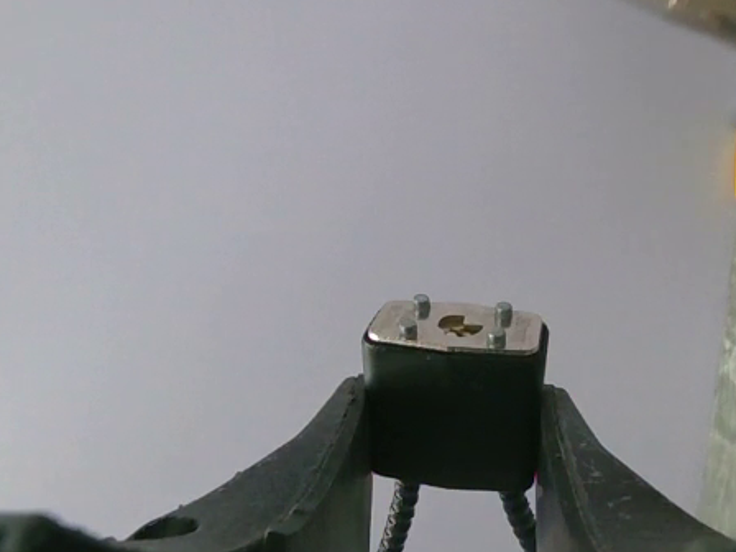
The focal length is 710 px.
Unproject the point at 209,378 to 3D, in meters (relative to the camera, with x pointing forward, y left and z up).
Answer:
(0.718, 0.149, -0.100)

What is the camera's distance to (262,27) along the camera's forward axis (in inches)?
28.92

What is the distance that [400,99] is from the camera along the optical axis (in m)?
0.738

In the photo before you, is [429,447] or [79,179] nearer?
[429,447]

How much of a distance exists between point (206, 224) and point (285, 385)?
17.3cm

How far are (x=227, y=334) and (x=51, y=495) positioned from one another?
0.715 ft

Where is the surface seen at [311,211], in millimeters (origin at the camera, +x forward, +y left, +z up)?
(730, 52, 64)

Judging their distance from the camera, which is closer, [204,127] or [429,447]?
[429,447]

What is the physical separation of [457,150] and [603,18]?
0.715 ft

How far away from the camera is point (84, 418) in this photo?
71.5 cm

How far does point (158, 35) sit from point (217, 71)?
62 mm

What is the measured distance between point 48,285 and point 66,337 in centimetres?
5.1

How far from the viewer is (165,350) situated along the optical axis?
0.718 metres

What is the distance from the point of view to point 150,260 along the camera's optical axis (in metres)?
0.720

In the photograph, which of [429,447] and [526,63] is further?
[526,63]

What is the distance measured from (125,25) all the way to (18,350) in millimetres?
319

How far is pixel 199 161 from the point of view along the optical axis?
2.383 ft

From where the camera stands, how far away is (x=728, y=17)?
1.665ft

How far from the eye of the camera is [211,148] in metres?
0.728

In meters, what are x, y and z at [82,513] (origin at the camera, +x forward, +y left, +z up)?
(0.712, 0.264, -0.225)

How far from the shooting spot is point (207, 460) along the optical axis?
71.6 centimetres
